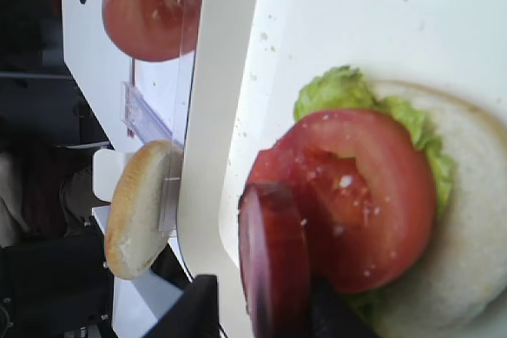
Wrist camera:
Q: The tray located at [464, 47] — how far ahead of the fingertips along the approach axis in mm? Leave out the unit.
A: 25
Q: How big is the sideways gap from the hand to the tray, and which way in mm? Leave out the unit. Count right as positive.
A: 56
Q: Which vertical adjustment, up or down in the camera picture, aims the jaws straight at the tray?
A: up
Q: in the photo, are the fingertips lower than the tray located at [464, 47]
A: yes
